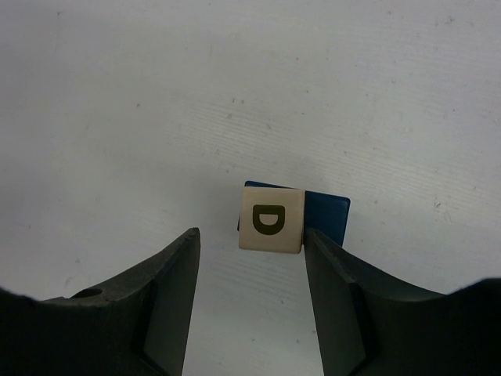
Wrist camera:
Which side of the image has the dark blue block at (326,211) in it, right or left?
right
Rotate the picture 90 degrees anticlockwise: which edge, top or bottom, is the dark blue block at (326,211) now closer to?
top
